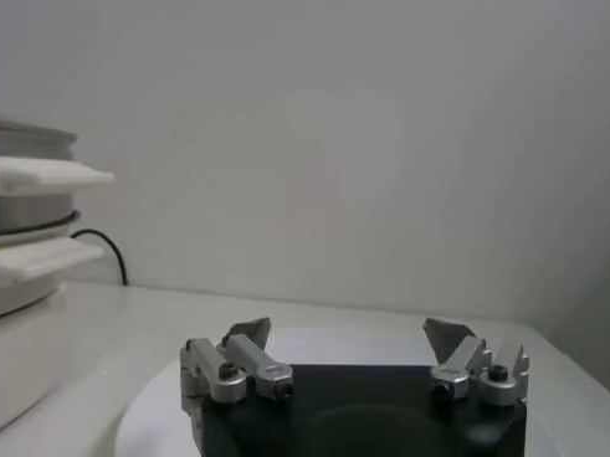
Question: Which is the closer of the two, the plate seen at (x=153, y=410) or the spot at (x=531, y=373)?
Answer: the plate seen at (x=153, y=410)

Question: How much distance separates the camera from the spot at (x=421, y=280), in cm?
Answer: about 60.4 cm

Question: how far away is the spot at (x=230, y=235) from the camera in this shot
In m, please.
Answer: about 0.619 m

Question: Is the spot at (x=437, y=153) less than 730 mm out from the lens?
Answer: yes

